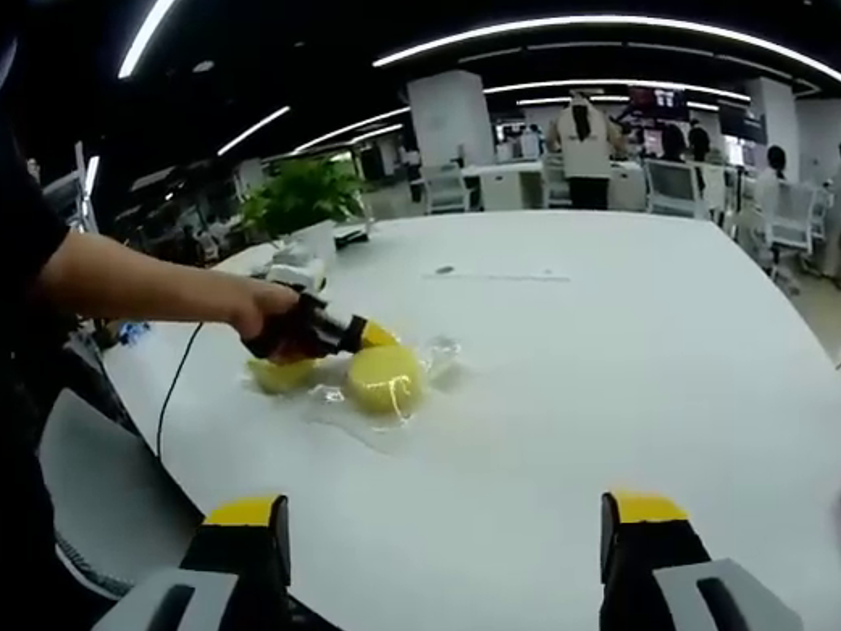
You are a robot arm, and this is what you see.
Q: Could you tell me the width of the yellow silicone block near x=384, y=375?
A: roughly 7.9 centimeters
